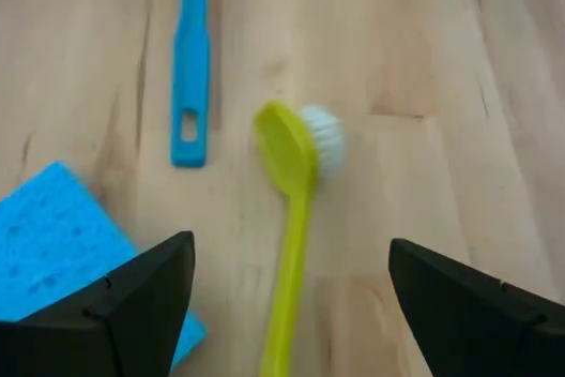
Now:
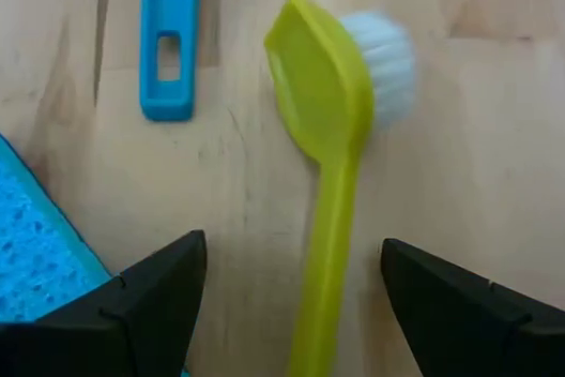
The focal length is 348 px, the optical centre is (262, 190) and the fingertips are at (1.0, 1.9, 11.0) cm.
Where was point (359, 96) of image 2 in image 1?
[310, 158]
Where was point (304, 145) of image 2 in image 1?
[278, 184]
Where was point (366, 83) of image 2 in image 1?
[314, 151]
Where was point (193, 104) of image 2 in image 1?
[205, 157]
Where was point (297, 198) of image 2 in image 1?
[274, 218]
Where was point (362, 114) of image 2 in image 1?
[312, 168]
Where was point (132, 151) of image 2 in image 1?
[164, 187]
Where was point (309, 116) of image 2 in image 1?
[281, 167]
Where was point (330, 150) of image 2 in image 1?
[294, 188]
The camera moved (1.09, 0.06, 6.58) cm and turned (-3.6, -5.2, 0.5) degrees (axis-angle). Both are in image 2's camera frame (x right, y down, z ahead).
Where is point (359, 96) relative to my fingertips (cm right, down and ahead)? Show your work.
Same point in image 1: (310, 158)
Lens distortion: small
Without the rotation = (310, 158) rotated by (3.6, 5.2, -0.5) degrees = (343, 134)
Shift in y = 134 - 96 = 38 px
Pixels from centre = 134 - 190 = -56 px
Depth = (focal length · move down - pixels from centre · move ahead) / shift = (348 · 0.06 - (-56) · 6.58) / 38 = (20.88 - (-368.48)) / 38 = 389.36 / 38 = 10.2 cm
Right of the camera = (x - centre x) · depth / focal length = (359 - 262) · 10.2 / 348 = 2.8 cm
Down from the camera = (y - centre y) · depth / focal length = (96 - 190) · 10.2 / 348 = -2.8 cm
Offset = (right, down, depth) - fingertips = (2.8, -2.8, 10.2) - (1.0, 1.9, 11.0) = (1.8, -4.7, -0.8) cm
Between the fingers? no
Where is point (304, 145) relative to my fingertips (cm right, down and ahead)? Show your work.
Same point in image 1: (278, 184)
Lens distortion: small
Without the rotation = (278, 184) rotated by (3.6, 5.2, -0.5) degrees = (310, 162)
Shift in y = 162 - 145 = 17 px
Pixels from centre = 162 - 190 = -28 px
Depth = (focal length · move down - pixels from centre · move ahead) / shift = (348 · 0.06 - (-28) · 6.58) / 17 = (20.88 - (-184.24)) / 17 = 205.12 / 17 = 12.1 cm
Right of the camera = (x - centre x) · depth / focal length = (304 - 262) · 12.1 / 348 = 1.5 cm
Down from the camera = (y - centre y) · depth / focal length = (145 - 190) · 12.1 / 348 = -1.6 cm
Offset = (right, down, depth) - fingertips = (1.5, -1.6, 12.1) - (1.0, 1.9, 11.0) = (0.5, -3.5, 1.1) cm
Between the fingers? no
